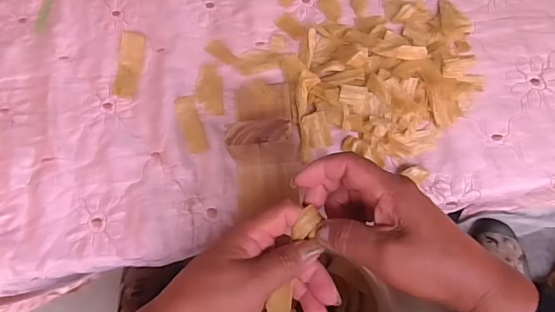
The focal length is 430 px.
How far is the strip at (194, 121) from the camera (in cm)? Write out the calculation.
Endpoints: (181, 97), (199, 153)
Real size ≈ 7.3 cm
Size in pixels = √((199 - 181)² + (153 - 97)²) = 59 px
Depth = focal length · real size / size in pixels = 430 · 7.3 / 59 = 53.2 cm
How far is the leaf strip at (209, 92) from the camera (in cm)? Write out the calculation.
Endpoints: (208, 62), (211, 115)
Real size ≈ 6.7 cm
Size in pixels = √((211 - 208)² + (115 - 62)²) = 53 px
Depth = focal length · real size / size in pixels = 430 · 6.7 / 53 = 54.4 cm
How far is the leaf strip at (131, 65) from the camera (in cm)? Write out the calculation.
Endpoints: (135, 31), (124, 98)
Real size ≈ 8.8 cm
Size in pixels = √((135 - 124)² + (98 - 31)²) = 68 px
Depth = focal length · real size / size in pixels = 430 · 8.8 / 68 = 55.6 cm
